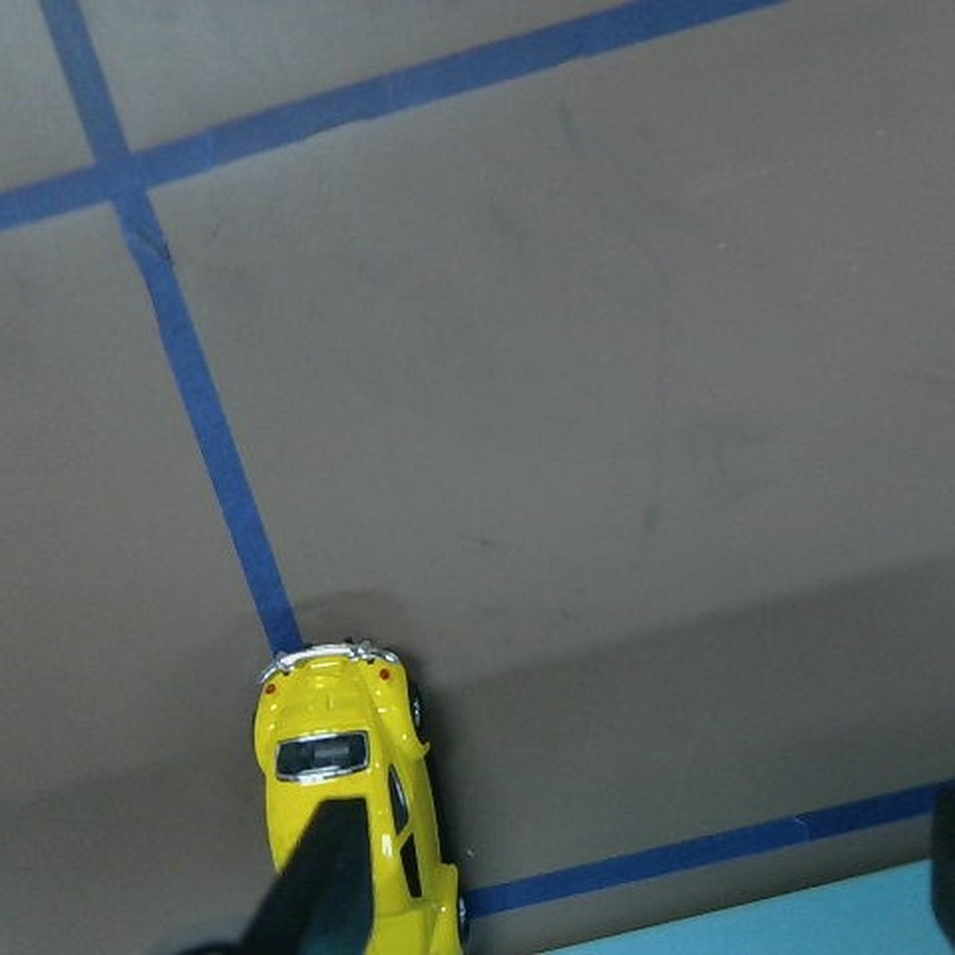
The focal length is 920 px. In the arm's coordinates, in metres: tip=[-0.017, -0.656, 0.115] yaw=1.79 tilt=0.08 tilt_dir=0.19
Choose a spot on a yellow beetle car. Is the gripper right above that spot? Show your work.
Yellow beetle car: pixel (341, 707)
Spot straight below the gripper: (620, 608)
Offset right in the picture ≈ -0.079 m
Offset up in the picture ≈ -0.021 m
Picture right, in the arm's axes = (cos(yaw), sin(yaw)) = (cos(1.79), sin(1.79)) = (-0.217, 0.976)
Picture up, in the arm's axes = (-sin(yaw), cos(yaw)) = (-0.976, -0.217)
Move = offset right · picture right + offset up · picture up = -0.079 · (-0.217, 0.976) + (-0.021) · (-0.976, -0.217) = (0.038, -0.073) m
Goal = tip + move = (-0.017, -0.656) + (0.038, -0.073) = (0.021, -0.729) m
Length of the move = √(0.038² + (-0.073)²) = 0.082 m
Lined up (within 0.02 m)? 0.082 ≥ 0.02, so no
